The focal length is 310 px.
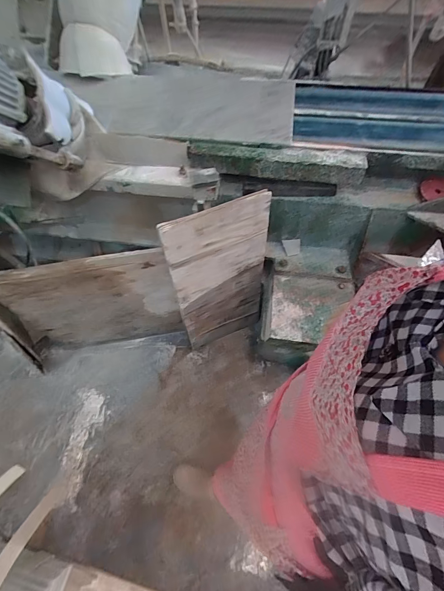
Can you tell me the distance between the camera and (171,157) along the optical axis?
820 mm

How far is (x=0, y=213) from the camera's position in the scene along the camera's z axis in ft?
2.419

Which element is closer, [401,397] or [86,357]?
[401,397]

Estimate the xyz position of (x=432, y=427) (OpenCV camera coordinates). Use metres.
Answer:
(0.112, 0.071, 0.166)

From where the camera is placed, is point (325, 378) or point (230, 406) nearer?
point (325, 378)

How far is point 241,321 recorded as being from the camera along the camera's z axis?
1.308m

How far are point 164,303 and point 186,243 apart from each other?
35.9 centimetres

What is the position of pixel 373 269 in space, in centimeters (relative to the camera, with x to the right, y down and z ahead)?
(54.7, -9.5, 110.7)

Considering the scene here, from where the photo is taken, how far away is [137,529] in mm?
1020

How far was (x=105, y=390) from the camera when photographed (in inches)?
48.54

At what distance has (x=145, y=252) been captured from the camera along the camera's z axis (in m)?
0.827

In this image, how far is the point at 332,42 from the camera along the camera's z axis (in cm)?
93.1

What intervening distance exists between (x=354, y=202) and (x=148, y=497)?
1185 mm

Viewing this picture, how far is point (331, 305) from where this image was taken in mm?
994

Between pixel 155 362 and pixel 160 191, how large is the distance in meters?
0.735

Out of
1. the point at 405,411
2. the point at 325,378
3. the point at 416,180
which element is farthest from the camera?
the point at 416,180

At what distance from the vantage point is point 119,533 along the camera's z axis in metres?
1.012

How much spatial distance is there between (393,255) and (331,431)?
0.980 metres

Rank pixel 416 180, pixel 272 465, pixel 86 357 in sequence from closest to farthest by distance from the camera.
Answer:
pixel 272 465 < pixel 416 180 < pixel 86 357

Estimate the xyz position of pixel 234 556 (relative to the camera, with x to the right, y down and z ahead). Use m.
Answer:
(0.040, 0.832, 0.982)

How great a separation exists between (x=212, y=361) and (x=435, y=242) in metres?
0.906

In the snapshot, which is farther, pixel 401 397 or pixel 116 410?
pixel 116 410

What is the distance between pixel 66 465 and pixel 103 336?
0.473 meters
